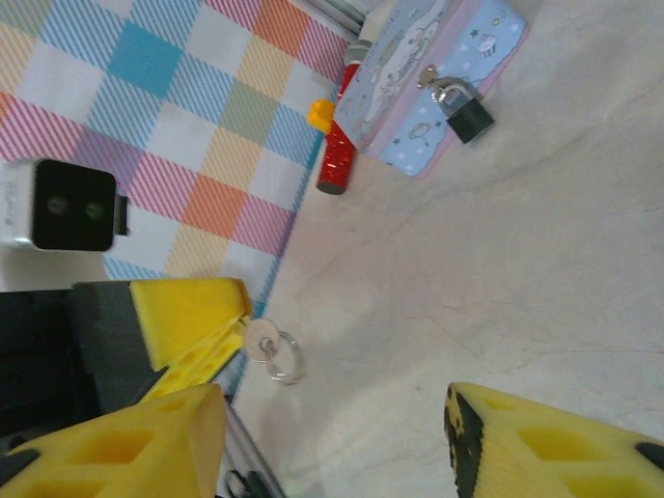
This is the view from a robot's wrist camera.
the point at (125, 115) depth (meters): 0.618
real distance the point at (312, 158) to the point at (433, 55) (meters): 0.436
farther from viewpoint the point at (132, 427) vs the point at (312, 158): point at (312, 158)
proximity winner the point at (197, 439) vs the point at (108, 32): point at (197, 439)
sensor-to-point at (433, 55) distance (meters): 0.348
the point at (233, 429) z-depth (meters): 0.624
